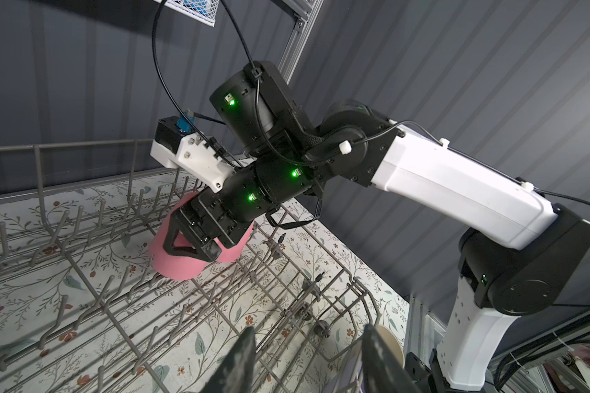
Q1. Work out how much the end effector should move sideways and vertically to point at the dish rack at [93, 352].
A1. 274 mm to the left, 203 mm down

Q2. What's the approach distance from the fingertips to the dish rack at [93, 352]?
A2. about 129 mm

